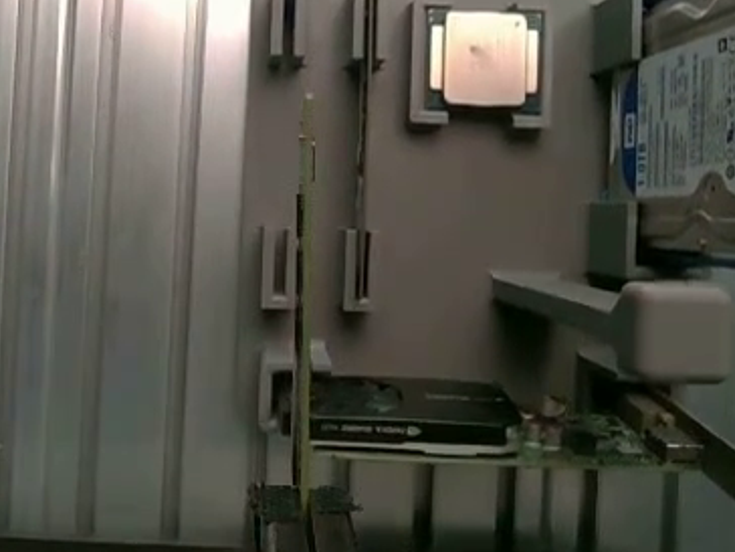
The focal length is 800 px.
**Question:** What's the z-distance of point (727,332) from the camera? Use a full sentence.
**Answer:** From where the picture was taken, point (727,332) is about 10.1 inches away.

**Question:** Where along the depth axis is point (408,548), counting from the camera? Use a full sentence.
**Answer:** From where the picture was taken, point (408,548) is about 15.3 inches away.

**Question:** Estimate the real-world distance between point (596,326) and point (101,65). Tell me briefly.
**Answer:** As the crow flies, point (596,326) to point (101,65) is 9.5 inches.

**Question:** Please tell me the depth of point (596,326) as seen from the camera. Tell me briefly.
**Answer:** The distance between the lens and point (596,326) is 11.0 inches.

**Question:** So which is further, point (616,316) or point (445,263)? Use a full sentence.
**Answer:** In terms of distance to the camera, between point (616,316) and point (445,263) the larger belongs to point (445,263).

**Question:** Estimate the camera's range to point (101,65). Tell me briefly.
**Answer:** The camera's distance to point (101,65) comes out to 13.9 inches.

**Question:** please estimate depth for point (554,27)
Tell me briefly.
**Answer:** Point (554,27) appears at a camera distance of 15.1 inches.

